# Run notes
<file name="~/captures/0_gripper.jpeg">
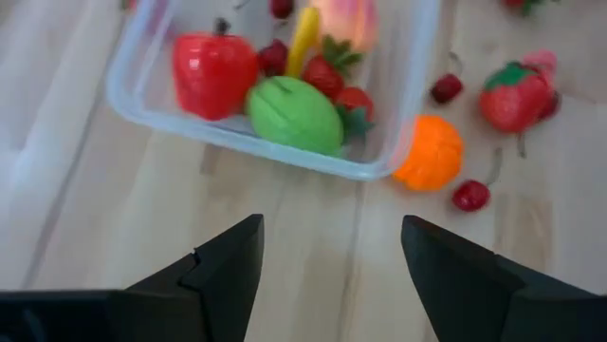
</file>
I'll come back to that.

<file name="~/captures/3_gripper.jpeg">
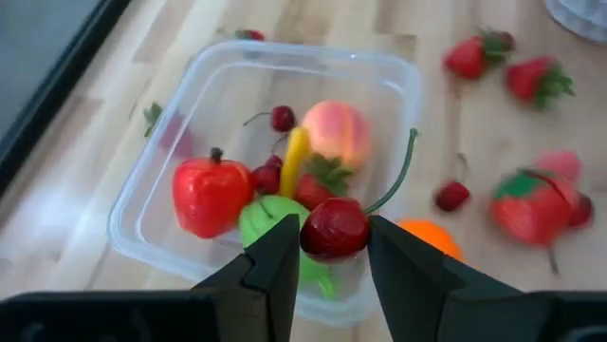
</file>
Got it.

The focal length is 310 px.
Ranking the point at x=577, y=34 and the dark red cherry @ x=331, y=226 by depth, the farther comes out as the point at x=577, y=34.
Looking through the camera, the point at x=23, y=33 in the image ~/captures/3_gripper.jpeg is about 15.4 inches away.
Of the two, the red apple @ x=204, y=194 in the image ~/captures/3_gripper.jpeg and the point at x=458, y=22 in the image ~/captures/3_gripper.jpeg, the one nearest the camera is the red apple @ x=204, y=194 in the image ~/captures/3_gripper.jpeg.
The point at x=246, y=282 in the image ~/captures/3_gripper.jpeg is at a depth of 2.4 inches.
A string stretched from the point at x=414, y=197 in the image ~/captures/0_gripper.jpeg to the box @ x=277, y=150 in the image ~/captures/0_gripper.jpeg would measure 4.7 inches.
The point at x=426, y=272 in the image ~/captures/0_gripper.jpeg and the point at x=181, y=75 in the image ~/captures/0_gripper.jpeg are 6.9 inches apart.
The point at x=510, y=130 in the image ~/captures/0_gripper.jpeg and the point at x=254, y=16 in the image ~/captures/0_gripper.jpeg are 8.8 inches apart.
